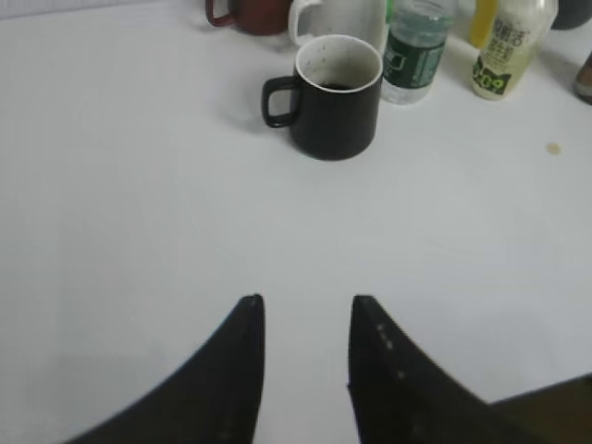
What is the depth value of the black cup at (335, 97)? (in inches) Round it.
Looks like 16 in.
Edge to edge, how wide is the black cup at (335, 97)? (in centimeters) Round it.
11 cm
